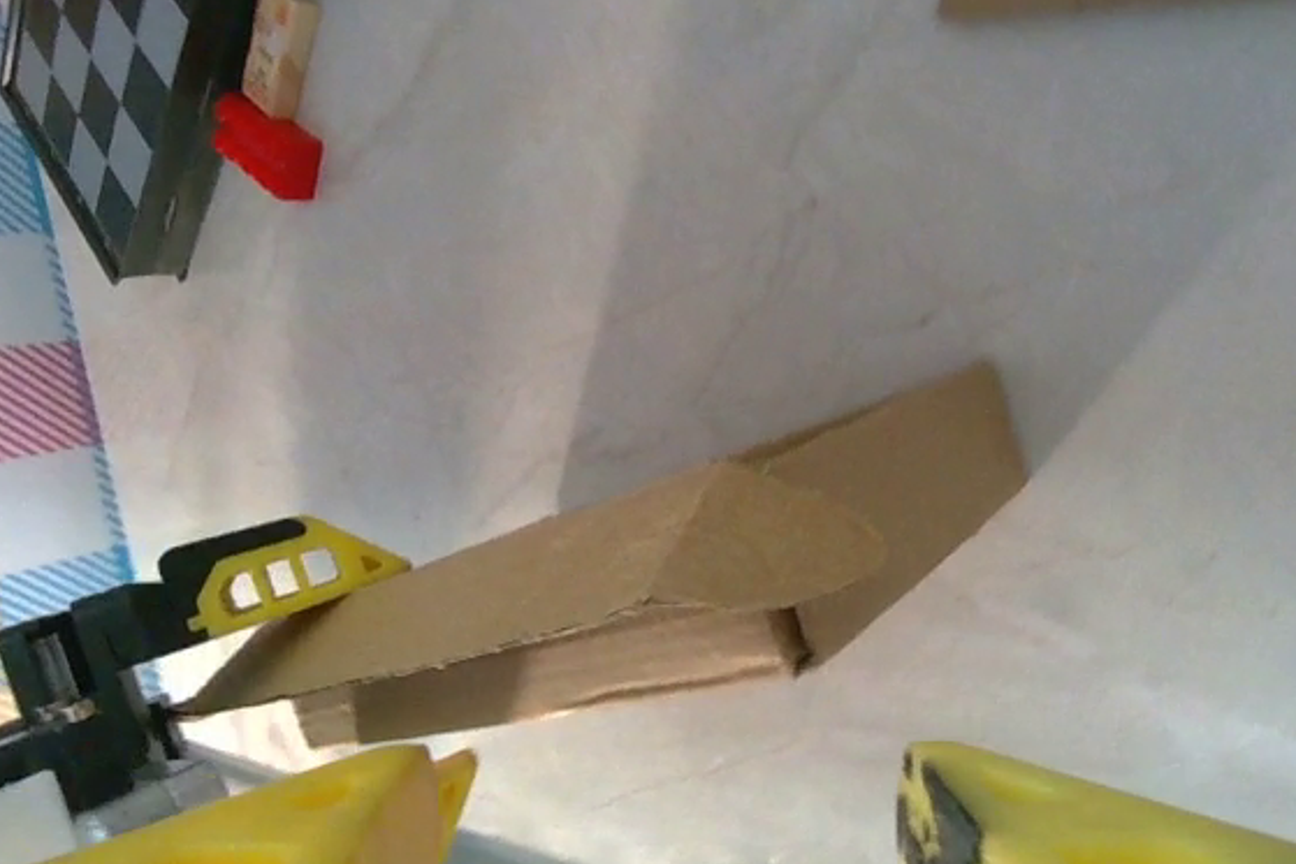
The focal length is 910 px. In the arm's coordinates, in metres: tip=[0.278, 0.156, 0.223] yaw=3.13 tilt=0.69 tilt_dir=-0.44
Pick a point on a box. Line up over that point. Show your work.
Box: pixel (745, 566)
Going straight down, the gripper lands at: (1107, 451)
Error right in the picture: about -0.027 m
Error up in the picture: about 0.003 m
Picture right, in the arm's axes = (cos(yaw), sin(yaw)) = (cos(3.13), sin(3.13)) = (-1.000, 0.012)
Picture up, in the arm's axes = (-sin(yaw), cos(yaw)) = (-0.012, -1.000)
Move = error right * picture right + error up * picture up = -0.027 * (-1.000, 0.012) + 0.003 * (-0.012, -1.000) = (0.027, -0.003) m
Goal = tip + move = (0.278, 0.156) + (0.027, -0.003) = (0.305, 0.153) m
Distance to move = sqrt(0.027^2 + (-0.003)^2) = 0.027 m
Lined up already (within 0.02 m)? 0.027 >= 0.02, so no
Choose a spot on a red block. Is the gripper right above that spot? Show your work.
Red block: pixel (277, 154)
Going straight down, the gripper lands at: (1107, 451)
Error right in the picture: about -0.380 m
Error up in the picture: about 0.112 m
Picture right, in the arm's axes = (cos(yaw), sin(yaw)) = (cos(3.13), sin(3.13)) = (-1.000, 0.012)
Picture up, in the arm's axes = (-sin(yaw), cos(yaw)) = (-0.012, -1.000)
Move = error right * picture right + error up * picture up = -0.380 * (-1.000, 0.012) + 0.112 * (-0.012, -1.000) = (0.379, -0.117) m
Goal = tip + move = (0.278, 0.156) + (0.379, -0.117) = (0.657, 0.039) m
Distance to move = sqrt(0.379^2 + (-0.117)^2) = 0.397 m
Lined up (within 0.02 m)? 0.397 >= 0.02, so no
